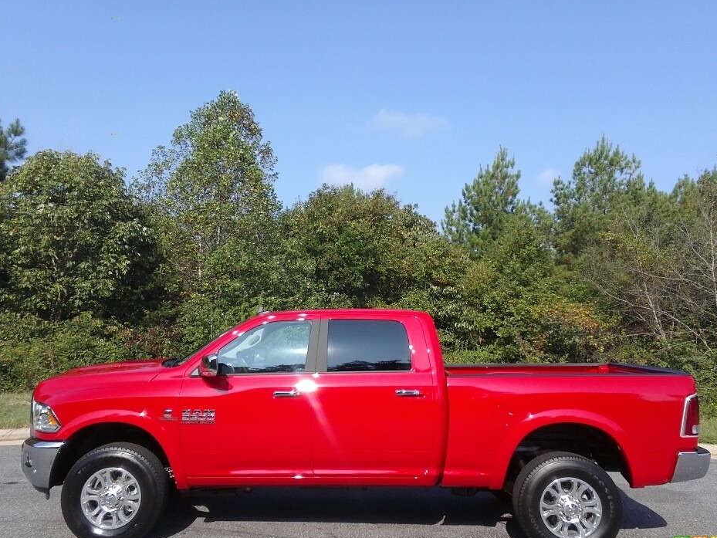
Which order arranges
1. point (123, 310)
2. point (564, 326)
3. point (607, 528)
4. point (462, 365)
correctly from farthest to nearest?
point (123, 310), point (564, 326), point (462, 365), point (607, 528)

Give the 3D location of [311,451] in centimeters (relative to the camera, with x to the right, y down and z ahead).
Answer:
(-37, 143, 489)

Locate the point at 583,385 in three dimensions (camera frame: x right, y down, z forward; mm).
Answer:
(1774, 918, 4935)

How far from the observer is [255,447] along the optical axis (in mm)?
4899

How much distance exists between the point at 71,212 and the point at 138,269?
3.12m

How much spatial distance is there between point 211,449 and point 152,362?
1.28 m

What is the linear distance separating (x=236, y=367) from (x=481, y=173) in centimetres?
3136

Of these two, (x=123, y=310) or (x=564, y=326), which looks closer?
(x=564, y=326)

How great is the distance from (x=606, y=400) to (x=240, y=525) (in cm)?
319

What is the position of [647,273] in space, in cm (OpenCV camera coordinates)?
(771, 13, 1679)

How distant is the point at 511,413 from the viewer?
4896 mm

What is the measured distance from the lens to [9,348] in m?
14.6

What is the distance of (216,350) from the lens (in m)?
5.11

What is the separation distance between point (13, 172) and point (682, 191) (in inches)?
1174

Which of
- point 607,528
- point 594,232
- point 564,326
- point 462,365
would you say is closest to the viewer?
point 607,528

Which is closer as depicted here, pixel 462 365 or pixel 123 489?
pixel 123 489

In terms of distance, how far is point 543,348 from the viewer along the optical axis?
55.6 ft

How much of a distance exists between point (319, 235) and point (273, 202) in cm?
173

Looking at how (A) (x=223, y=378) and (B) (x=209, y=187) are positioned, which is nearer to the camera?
(A) (x=223, y=378)

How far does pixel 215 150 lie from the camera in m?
18.8

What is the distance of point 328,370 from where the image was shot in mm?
5052

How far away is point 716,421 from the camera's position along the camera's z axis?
11.1 meters

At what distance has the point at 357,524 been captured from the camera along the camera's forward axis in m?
5.38
